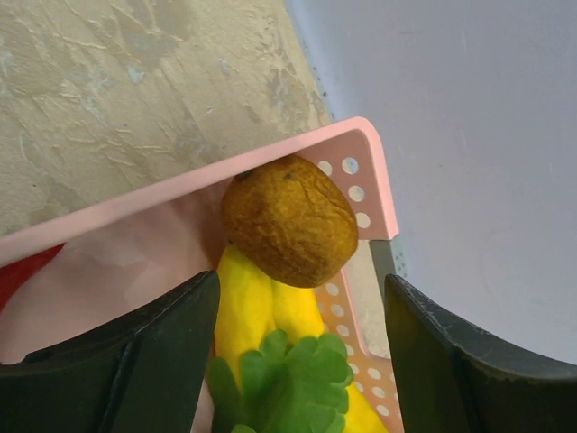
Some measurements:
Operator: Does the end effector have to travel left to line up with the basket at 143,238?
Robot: Yep
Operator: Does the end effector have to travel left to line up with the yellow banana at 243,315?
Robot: Yep
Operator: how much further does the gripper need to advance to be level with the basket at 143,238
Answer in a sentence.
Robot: Along where the gripper points, the separation between its tips and the basket at 143,238 is 3.3 centimetres.
